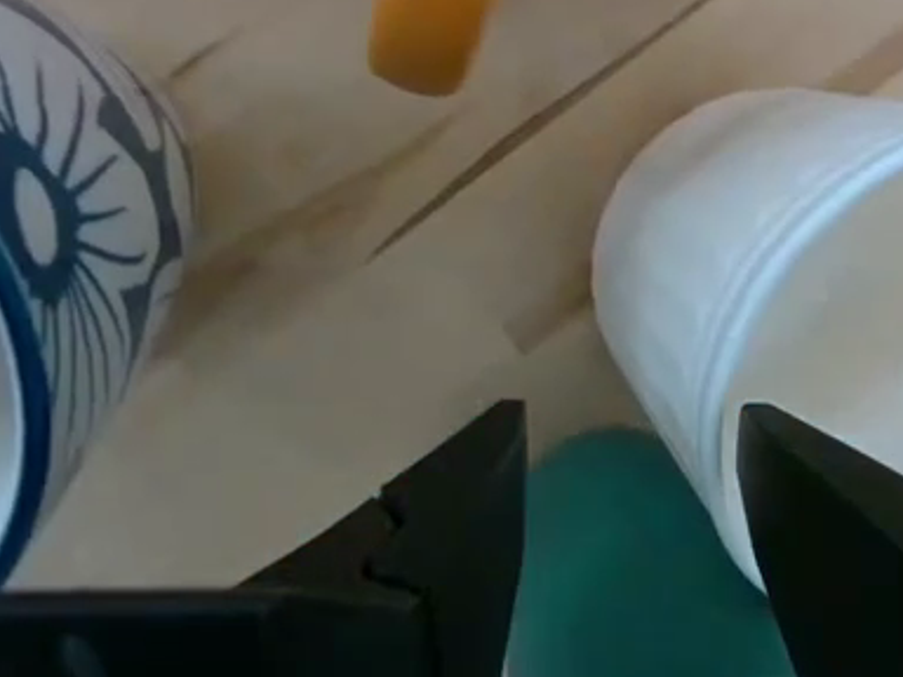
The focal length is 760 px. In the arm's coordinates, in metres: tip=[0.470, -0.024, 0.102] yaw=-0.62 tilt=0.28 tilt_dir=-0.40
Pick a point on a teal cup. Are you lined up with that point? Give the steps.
Teal cup: at (607, 574)
Going straight down, the gripper lands at: (515, 284)
Offset right in the image ~ 0.008 m
Offset up in the image ~ -0.049 m
Image right, in the arm's axes = (cos(yaw), sin(yaw)) = (cos(-0.62), sin(-0.62)) = (0.814, -0.581)
Image up, in the arm's axes = (-sin(yaw), cos(yaw)) = (0.581, 0.814)
Move = offset right * image right + offset up * image up = 0.008 * (0.814, -0.581) + (-0.049) * (0.581, 0.814) = (-0.022, -0.045) m
Target = tip + move = (0.470, -0.024) + (-0.022, -0.045) = (0.448, -0.069) m
Distance to move = sqrt((-0.022)**2 + (-0.045)**2) = 0.050 m
Lined up (within 0.02 m)? 0.050 >= 0.02, so no
